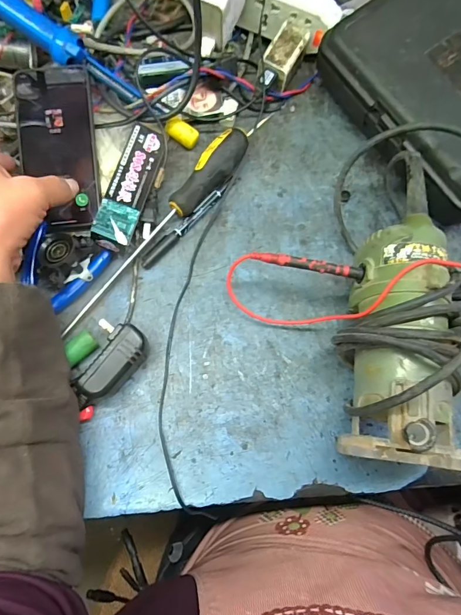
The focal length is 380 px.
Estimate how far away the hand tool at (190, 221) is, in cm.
39.2
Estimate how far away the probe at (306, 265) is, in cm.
32.3
